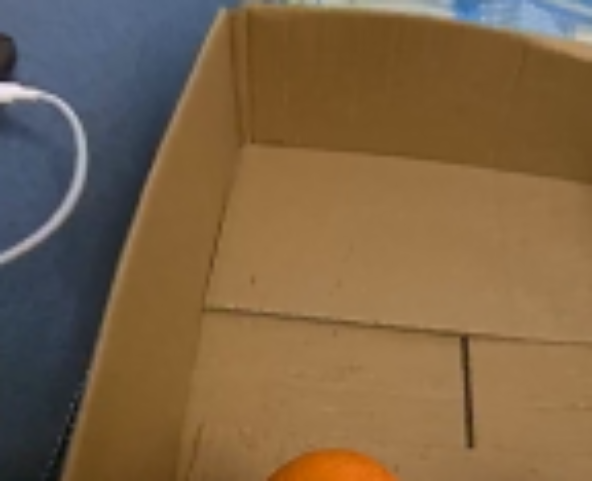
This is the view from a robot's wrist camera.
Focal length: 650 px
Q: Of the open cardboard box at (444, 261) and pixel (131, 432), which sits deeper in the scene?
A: The open cardboard box at (444, 261)
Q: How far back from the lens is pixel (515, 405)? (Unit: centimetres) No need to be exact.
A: About 29 centimetres
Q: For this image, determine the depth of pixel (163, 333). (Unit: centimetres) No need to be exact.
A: About 26 centimetres
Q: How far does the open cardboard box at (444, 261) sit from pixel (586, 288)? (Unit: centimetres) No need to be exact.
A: About 8 centimetres
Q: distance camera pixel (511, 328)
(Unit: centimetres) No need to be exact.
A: About 32 centimetres
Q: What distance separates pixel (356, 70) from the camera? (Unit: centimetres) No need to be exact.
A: About 36 centimetres
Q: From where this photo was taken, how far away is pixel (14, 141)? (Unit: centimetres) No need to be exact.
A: About 24 centimetres
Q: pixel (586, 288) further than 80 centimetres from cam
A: No
